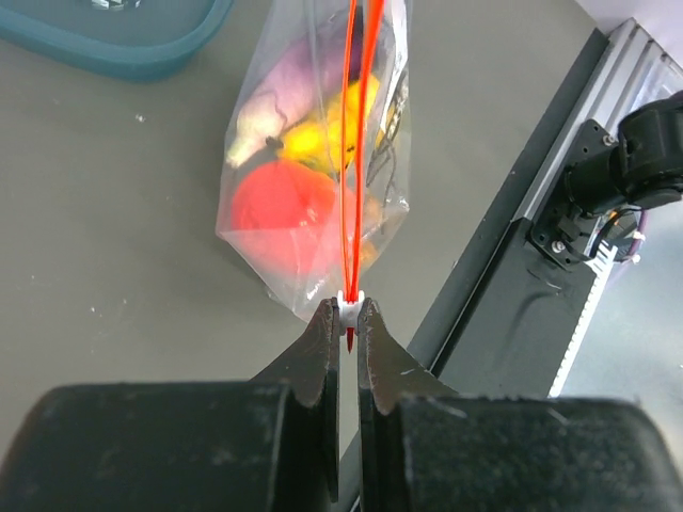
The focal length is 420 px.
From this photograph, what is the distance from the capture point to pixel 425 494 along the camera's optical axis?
0.030m

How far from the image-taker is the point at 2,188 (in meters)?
0.295

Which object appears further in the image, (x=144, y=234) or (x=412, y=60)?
(x=412, y=60)

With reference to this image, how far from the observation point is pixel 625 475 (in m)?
0.030

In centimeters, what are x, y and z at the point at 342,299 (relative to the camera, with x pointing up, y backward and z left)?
(-1.5, -14.3, 0.2)

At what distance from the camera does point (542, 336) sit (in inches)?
17.06

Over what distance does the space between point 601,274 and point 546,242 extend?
0.295ft

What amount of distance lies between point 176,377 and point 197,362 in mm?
18

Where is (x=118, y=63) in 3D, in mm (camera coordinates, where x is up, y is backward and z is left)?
(123, -263, 145)

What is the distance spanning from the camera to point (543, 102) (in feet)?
1.658

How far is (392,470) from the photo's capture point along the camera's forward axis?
4.3 cm

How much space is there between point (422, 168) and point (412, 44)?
5.59 inches

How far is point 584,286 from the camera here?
46.7 centimetres

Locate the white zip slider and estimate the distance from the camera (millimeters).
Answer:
[351, 307], 138 millimeters

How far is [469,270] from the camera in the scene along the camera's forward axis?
428mm

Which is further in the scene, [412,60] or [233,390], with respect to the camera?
[412,60]

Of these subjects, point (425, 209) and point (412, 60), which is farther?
point (412, 60)

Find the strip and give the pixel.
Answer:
[369, 54]

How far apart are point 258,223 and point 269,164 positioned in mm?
34
